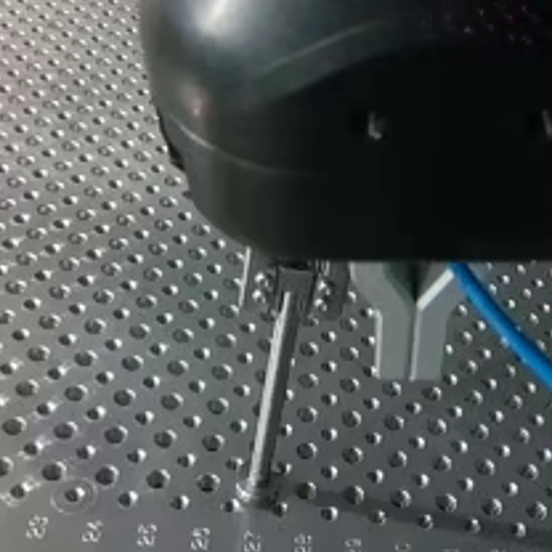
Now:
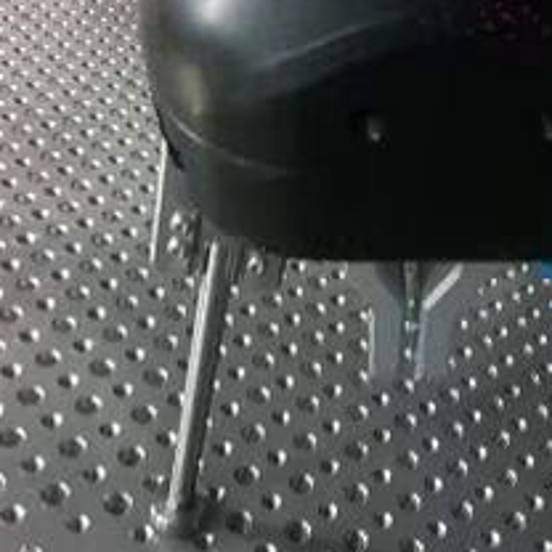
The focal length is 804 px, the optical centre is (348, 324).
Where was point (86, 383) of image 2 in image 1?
[165, 383]
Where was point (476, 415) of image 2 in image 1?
[492, 382]
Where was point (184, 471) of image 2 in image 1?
[263, 454]
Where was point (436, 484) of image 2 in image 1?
[462, 446]
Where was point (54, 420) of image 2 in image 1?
[145, 417]
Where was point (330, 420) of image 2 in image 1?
[369, 398]
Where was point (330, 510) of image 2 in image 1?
[377, 475]
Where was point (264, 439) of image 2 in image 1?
[317, 419]
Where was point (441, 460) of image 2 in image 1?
[465, 425]
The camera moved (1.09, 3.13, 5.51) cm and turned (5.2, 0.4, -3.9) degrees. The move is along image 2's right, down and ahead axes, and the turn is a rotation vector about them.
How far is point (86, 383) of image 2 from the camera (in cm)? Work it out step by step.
In image 1: (165, 383)
Lens distortion: small
Corrected for the turn = (165, 383) rotated by (-5.2, -0.4, 3.9) degrees = (151, 444)
Parallax in x = 151 - 86 = 65 px
Pixels from centre = 151 - 348 = -197 px
Depth = (focal length * move right - pixels from centre * move ahead) / parallax = (804 * 1.09 - (-197) * 5.51) / 65 = (876.36 - (-1085.47)) / 65 = 1961.83 / 65 = 30.2 cm
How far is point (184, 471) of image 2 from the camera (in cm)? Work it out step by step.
In image 1: (263, 454)
Lens distortion: small
Corrected for the turn = (263, 454) rotated by (-5.2, -0.4, 3.9) degrees = (244, 524)
Parallax in x = 244 - 184 = 60 px
Pixels from centre = 244 - 348 = -104 px
Depth = (focal length * move right - pixels from centre * move ahead) / parallax = (804 * 1.09 - (-104) * 5.51) / 60 = (876.36 - (-573.04)) / 60 = 1449.4 / 60 = 24.2 cm
